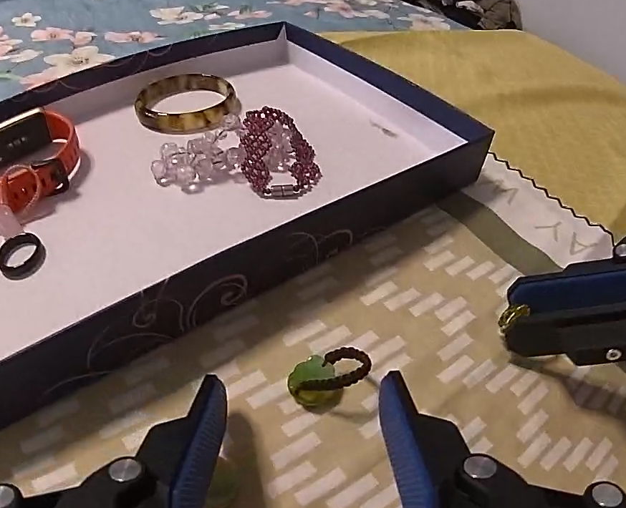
Between the dark blue tray at [225, 281] and the orange watch at [22, 155], the one more in the foreground is the dark blue tray.
Seen from the camera, pixel [333, 182] lies at a depth of 21.3 cm.
Comparing pixel [527, 3] and pixel [492, 451], the smaller distance from the camera belongs to pixel [492, 451].
